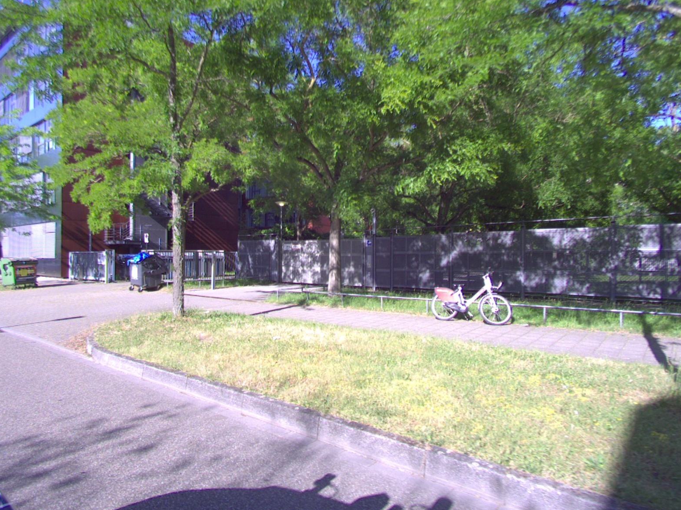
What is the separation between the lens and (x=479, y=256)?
1575cm

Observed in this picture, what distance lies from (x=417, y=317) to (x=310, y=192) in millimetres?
13288

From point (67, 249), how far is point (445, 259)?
22031 mm

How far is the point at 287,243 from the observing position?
2175cm

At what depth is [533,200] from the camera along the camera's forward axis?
18.8m

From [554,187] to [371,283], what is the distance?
7.73m

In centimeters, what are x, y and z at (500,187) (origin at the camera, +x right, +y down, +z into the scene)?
(579, -239, 1627)

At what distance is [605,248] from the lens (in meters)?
13.6

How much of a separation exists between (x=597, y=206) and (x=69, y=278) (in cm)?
2708

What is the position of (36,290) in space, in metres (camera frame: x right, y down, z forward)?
(-13.72, 1.55, 18.82)

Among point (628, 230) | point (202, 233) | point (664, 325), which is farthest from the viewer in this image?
point (202, 233)

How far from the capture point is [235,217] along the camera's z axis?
35.4 metres

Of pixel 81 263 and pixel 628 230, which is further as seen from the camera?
pixel 81 263

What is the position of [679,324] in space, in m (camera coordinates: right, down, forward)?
(5.95, 1.18, 8.08)

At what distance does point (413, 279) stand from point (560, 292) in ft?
17.0

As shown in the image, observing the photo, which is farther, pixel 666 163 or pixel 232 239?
pixel 232 239

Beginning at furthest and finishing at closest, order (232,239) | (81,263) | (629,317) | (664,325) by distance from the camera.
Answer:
(232,239)
(81,263)
(629,317)
(664,325)

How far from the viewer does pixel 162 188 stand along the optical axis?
15.5 metres

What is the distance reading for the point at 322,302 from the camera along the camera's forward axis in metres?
12.6

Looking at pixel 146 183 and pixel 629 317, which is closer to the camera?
pixel 629 317

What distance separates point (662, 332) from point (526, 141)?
159 inches

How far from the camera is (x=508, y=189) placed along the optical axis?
617 inches

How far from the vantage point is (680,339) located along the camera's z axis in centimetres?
740
